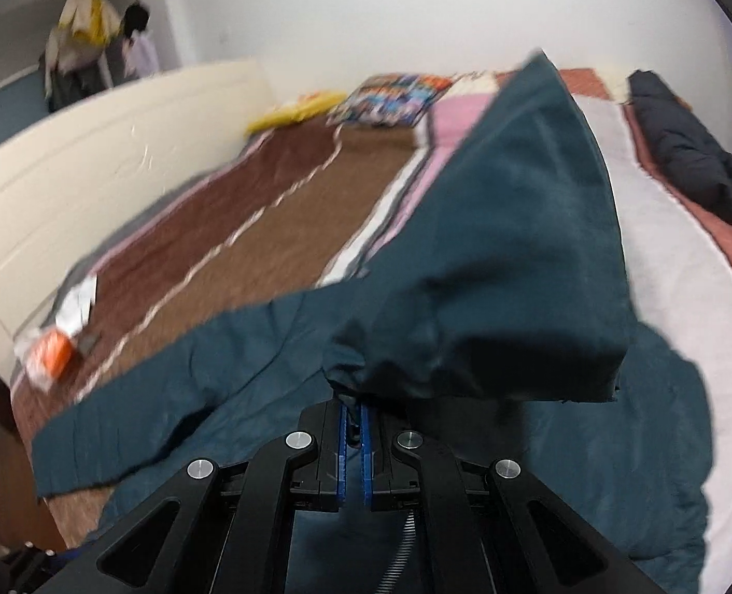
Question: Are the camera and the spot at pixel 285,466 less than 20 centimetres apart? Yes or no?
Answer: Yes.

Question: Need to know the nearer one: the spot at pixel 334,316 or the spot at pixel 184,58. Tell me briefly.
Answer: Going with the spot at pixel 334,316.

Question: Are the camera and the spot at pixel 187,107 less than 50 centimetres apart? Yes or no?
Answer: No.

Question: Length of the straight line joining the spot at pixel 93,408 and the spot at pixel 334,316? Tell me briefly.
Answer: Best guess: 35.8 centimetres.

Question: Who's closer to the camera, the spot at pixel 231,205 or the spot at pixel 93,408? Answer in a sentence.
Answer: The spot at pixel 93,408 is the nearer one.

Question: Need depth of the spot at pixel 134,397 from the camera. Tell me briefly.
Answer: Estimated at 27.7 centimetres.

